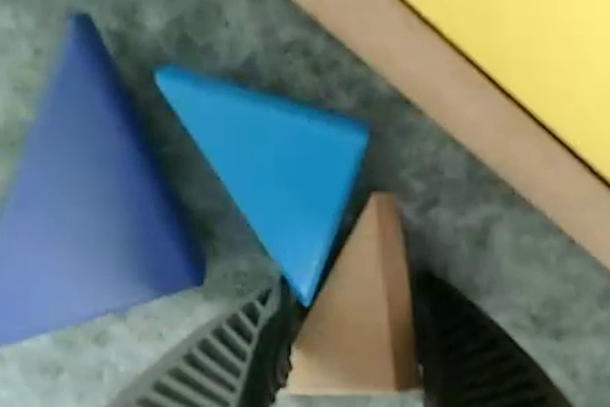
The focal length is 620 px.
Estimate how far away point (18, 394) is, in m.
0.12
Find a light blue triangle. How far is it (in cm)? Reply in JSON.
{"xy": [277, 165], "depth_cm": 9.4}
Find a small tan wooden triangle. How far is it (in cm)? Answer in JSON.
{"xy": [356, 328], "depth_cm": 10.6}
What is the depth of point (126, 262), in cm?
9.9
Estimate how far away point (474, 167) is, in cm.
10.2
